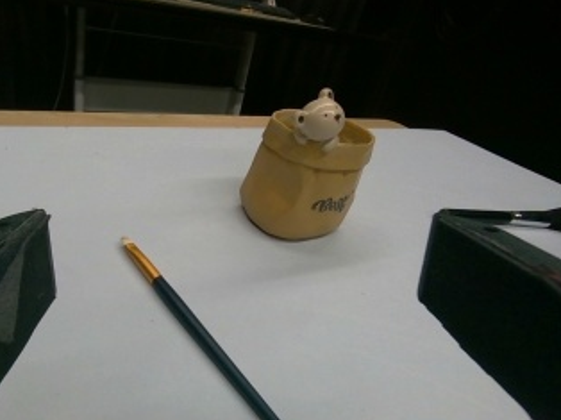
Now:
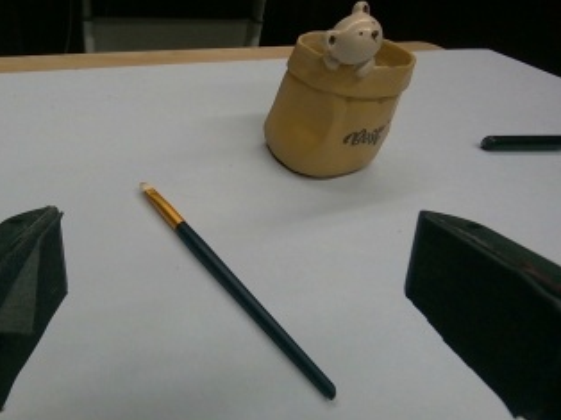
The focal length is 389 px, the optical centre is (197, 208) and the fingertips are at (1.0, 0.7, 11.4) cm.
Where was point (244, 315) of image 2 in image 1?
[215, 370]
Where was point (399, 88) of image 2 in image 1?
[360, 163]
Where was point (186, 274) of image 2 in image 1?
[160, 327]
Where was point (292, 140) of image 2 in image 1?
[265, 204]
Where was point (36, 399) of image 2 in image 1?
out of view
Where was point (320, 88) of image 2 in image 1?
[291, 159]
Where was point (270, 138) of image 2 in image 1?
[245, 201]
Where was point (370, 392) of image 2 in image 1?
out of view
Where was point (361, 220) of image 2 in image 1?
[328, 282]
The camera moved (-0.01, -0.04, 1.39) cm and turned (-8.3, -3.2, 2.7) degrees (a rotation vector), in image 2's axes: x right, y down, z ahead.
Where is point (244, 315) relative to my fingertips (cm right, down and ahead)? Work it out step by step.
In image 1: (215, 370)
Lens distortion: small
Without the rotation = (215, 370) rotated by (8.3, 3.2, -2.7) degrees = (242, 306)
Parallax in y = 306 - 315 = -9 px, too small to triangulate
Depth ~ 17.5 cm
Right of the camera = (x - centre x) * depth / focal length = (244 - 197) * 17.5 / 389 = 2.1 cm
Down from the camera = (y - centre y) * depth / focal length = (315 - 208) * 17.5 / 389 = 4.8 cm
Offset = (right, down, depth) - fingertips = (2.1, 4.8, 17.5) - (1.0, 0.7, 11.4) = (1.1, 4.1, 6.1) cm
Is that point where the fingertips would close? no
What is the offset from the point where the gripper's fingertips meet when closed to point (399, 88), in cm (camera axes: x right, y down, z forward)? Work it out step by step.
In image 1: (360, 163)
Lens distortion: small, but the parallax is too slight for a reliable depth
Depth ~ 23.8 cm
Right of the camera ~ 12.5 cm
Down from the camera ~ -7.4 cm
Offset = (right, down, depth) - fingertips = (12.5, -7.4, 23.8) - (1.0, 0.7, 11.4) = (11.5, -8.1, 12.4) cm
Is that point where the fingertips would close? no
